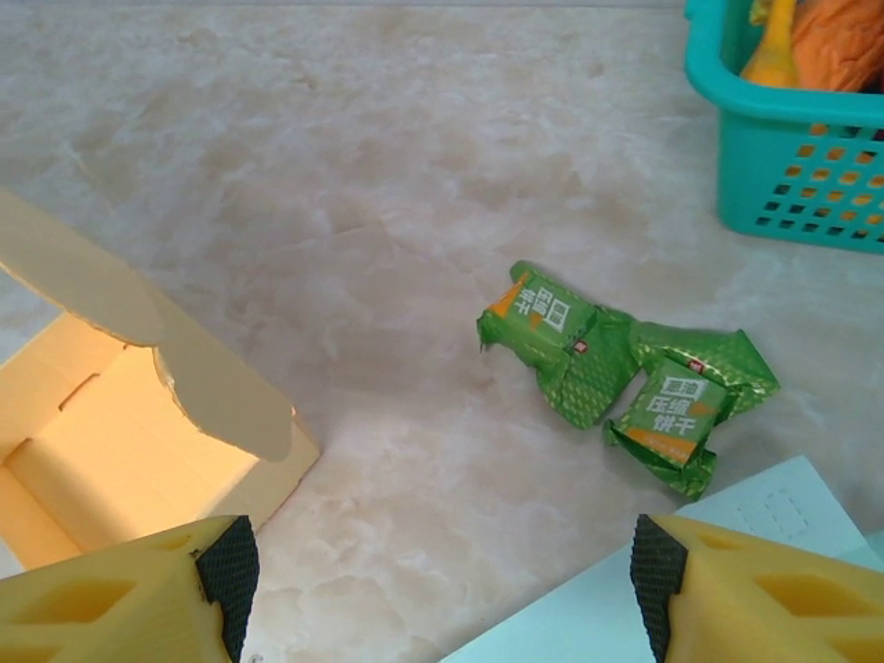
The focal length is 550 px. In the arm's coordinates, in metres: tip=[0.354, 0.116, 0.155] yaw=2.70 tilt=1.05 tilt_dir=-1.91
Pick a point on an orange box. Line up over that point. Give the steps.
Orange box: at (123, 442)
Going straight down, the gripper lands at: (501, 626)
Gap right in the picture ≈ -0.192 m
Gap up in the picture ≈ 0.090 m
Picture right, in the arm's axes = (cos(yaw), sin(yaw)) = (cos(2.70), sin(2.70)) = (-0.904, 0.427)
Picture up, in the arm's axes = (-sin(yaw), cos(yaw)) = (-0.427, -0.904)
Move = gap right · picture right + gap up · picture up = -0.192 · (-0.904, 0.427) + 0.090 · (-0.427, -0.904) = (0.135, -0.163) m
Goal = tip + move = (0.354, 0.116) + (0.135, -0.163) = (0.489, -0.047) m
Distance to move = √(0.135² + (-0.163)²) = 0.212 m
Lined up before the move (within 0.02 m)? 0.212 ≥ 0.02, so no
